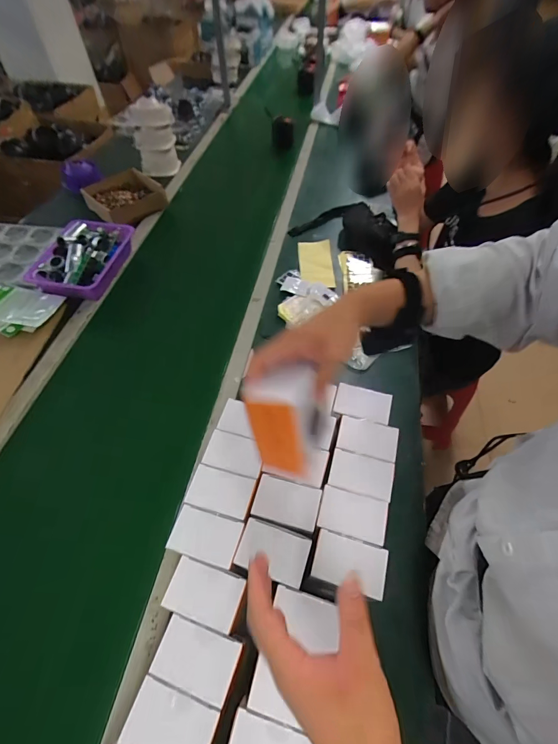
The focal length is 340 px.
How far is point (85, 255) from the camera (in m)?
0.912
